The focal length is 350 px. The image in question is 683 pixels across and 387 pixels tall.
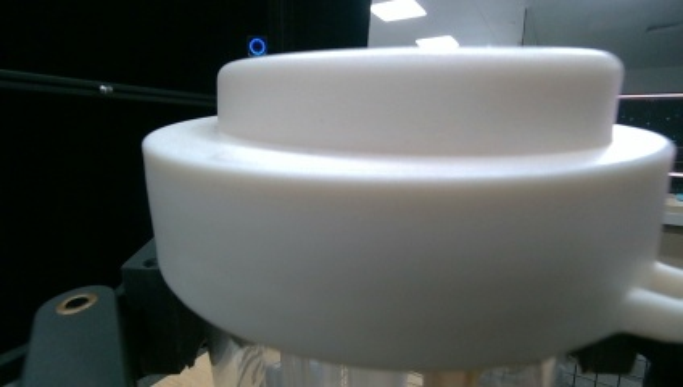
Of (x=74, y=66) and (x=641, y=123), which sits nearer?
(x=74, y=66)

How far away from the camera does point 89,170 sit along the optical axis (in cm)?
88.2

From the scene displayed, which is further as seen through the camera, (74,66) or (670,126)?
(670,126)

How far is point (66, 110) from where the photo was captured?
0.810 metres

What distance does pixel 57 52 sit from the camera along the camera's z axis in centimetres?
77.4

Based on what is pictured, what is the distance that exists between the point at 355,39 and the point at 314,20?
0.171m

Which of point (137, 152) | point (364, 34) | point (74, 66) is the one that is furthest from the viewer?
point (364, 34)

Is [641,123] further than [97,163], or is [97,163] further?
[641,123]

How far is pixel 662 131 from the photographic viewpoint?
58.77 inches

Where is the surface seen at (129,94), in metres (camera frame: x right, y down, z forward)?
(-0.558, -0.261, 0.919)

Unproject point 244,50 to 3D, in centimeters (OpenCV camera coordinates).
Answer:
(-35.6, -52.3, 128.3)

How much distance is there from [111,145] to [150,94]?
0.574ft

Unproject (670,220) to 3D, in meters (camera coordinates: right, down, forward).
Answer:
(1.106, 0.090, 1.166)

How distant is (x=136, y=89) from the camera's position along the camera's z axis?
932 mm

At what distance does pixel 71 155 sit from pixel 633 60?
201.92 inches

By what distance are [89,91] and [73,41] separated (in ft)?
0.363

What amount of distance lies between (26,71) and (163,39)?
0.356m

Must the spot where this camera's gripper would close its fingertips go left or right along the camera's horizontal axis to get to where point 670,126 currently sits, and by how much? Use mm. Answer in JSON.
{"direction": "right", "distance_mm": 1397}

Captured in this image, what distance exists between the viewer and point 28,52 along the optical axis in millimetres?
730

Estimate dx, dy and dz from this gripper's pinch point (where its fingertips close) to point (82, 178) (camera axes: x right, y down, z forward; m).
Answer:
(-0.654, -0.044, 0.758)

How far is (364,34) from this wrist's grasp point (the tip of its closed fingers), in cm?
138.4

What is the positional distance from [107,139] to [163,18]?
0.380 m

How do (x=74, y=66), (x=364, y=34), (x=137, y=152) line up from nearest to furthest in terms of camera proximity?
(x=74, y=66)
(x=137, y=152)
(x=364, y=34)

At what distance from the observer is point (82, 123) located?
846mm

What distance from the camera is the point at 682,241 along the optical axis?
1165mm

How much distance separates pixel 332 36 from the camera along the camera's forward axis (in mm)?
1358
